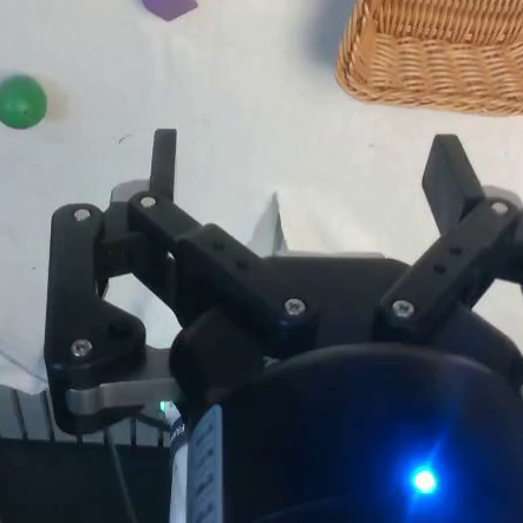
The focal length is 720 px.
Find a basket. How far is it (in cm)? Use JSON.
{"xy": [462, 33], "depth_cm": 55.4}
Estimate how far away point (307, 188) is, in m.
0.688
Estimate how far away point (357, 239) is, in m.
0.728
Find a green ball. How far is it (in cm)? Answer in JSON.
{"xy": [19, 103], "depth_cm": 58.9}
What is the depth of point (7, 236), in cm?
75.9
